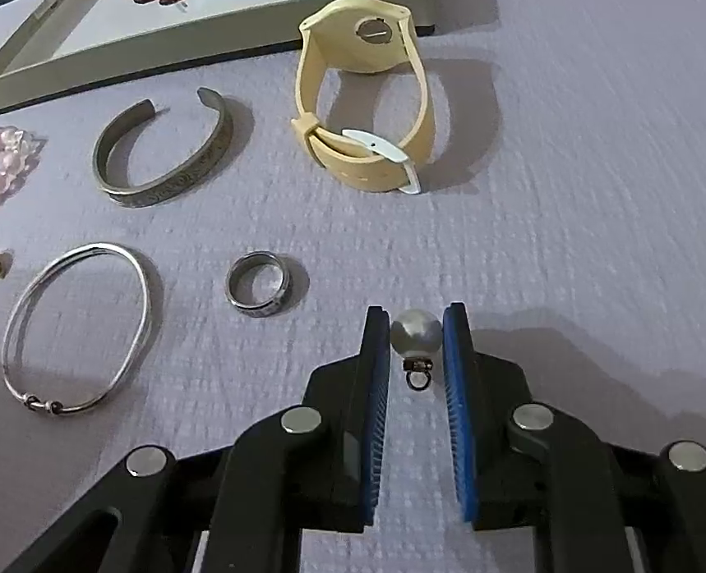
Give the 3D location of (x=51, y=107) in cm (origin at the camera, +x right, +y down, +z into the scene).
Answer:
(-18.7, -9.7, 25.5)

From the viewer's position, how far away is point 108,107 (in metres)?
0.24

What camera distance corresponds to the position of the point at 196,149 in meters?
0.20

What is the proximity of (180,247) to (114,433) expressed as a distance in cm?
7.2

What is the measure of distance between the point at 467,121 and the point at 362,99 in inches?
1.82

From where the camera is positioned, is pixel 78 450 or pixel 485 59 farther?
pixel 485 59

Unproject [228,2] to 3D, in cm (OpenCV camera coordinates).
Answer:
(-8.2, -17.1, 27.2)

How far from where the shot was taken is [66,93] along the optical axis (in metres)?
0.26

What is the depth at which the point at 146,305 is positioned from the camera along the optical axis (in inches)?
6.58

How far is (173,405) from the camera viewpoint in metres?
0.15

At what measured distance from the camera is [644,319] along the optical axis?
0.13m

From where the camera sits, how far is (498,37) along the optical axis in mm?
210

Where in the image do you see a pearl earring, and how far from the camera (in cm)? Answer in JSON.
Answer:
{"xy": [416, 332], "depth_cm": 13.1}

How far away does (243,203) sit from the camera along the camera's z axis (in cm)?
18.4

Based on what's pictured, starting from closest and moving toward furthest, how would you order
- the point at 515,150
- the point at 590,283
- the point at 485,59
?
the point at 590,283
the point at 515,150
the point at 485,59

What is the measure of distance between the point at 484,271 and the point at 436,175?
43 mm

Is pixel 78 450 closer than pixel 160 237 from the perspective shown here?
Yes

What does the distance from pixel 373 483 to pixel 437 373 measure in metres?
0.06
